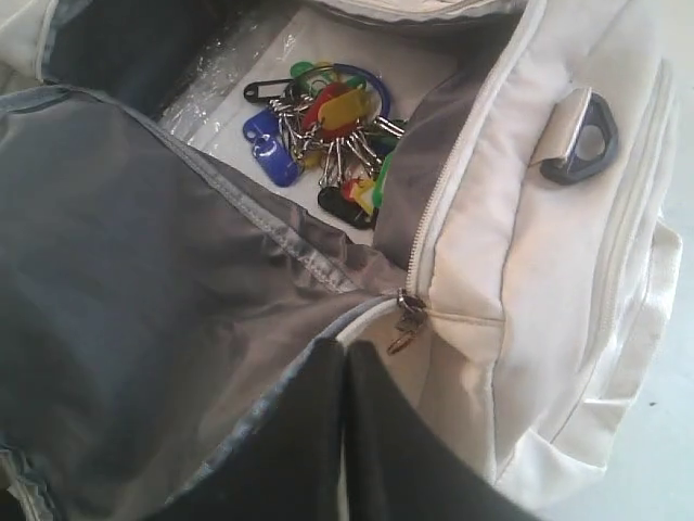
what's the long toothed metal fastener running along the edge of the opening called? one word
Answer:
zipper
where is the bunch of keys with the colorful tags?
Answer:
the keys are inside the open bag.
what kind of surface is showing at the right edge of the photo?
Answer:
a plain, whitish surface
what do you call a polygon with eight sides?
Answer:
an octagon
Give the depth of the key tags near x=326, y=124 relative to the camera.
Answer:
16.6 in
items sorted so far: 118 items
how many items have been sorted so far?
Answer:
118 items
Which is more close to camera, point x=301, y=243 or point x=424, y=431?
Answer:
point x=424, y=431
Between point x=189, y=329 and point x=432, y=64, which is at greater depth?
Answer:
point x=432, y=64
